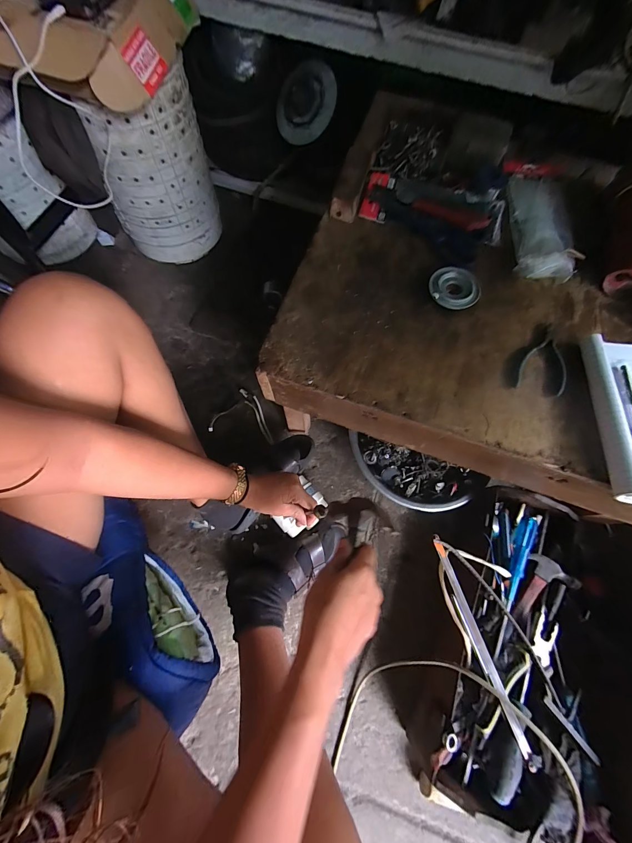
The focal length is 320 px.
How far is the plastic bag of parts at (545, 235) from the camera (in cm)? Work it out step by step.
Endpoints: (533, 179), (546, 279)
True span ~ 16.4 cm
Span in pixels = sqrt((546 - 533)**2 + (279 - 179)**2) = 101 px
Depth = focal length * true span / span in pixels = 320 * 16.4 / 101 = 52.0 cm
